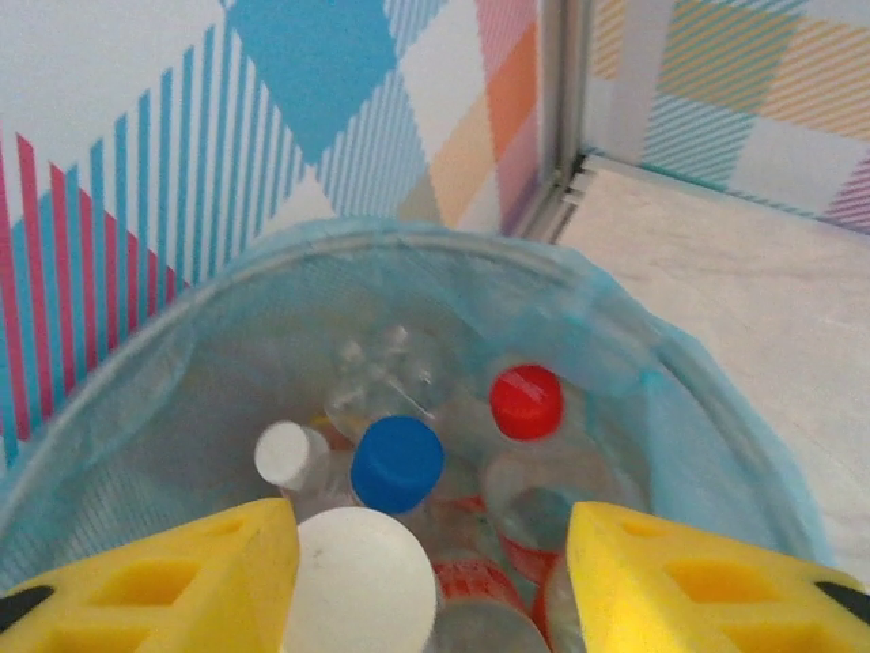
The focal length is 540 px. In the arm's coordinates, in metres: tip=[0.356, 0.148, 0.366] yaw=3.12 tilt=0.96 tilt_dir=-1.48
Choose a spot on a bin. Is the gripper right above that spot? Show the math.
Bin: pixel (409, 241)
Spot straight below the gripper: (505, 596)
Offset right in the image ≈ -0.018 m
Offset up in the image ≈ 0.114 m
Image right, in the arm's axes = (cos(yaw), sin(yaw)) = (cos(3.12), sin(3.12)) = (-1.000, 0.022)
Image up, in the arm's axes = (-sin(yaw), cos(yaw)) = (-0.022, -1.000)
Move = offset right · image right + offset up · image up = -0.018 · (-1.000, 0.022) + 0.114 · (-0.022, -1.000) = (0.015, -0.114) m
Target = tip + move = (0.356, 0.148) + (0.015, -0.114) = (0.371, 0.034) m
Length of the move = √(0.015² + (-0.114)²) = 0.115 m
Lined up (within 0.02 m)? 0.115 ≥ 0.02, so no
